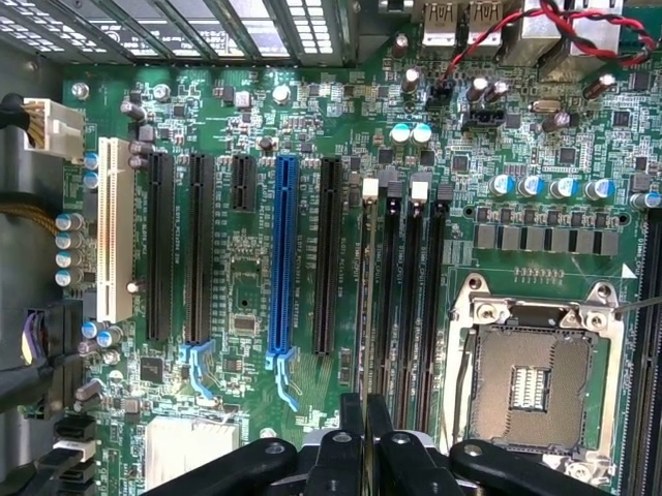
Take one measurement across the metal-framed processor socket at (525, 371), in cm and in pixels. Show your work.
True size ≈ 7.9 cm
Opposite edges: (446, 366), (621, 378)
Apparent size = √((621 − 446)² + (378 − 366)²) = 175 px
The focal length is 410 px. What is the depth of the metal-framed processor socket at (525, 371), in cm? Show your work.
Depth = focal length × true size ÷ apparent size = 410 × 7.9 ÷ 175 = 18.5 cm
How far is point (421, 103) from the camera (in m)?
0.185
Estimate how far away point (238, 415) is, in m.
0.204
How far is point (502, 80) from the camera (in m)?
0.180
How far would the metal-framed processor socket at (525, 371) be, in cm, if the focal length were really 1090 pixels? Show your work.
Depth = focal length × true size ÷ apparent size = 1090 × 7.9 ÷ 175 = 49.2 cm
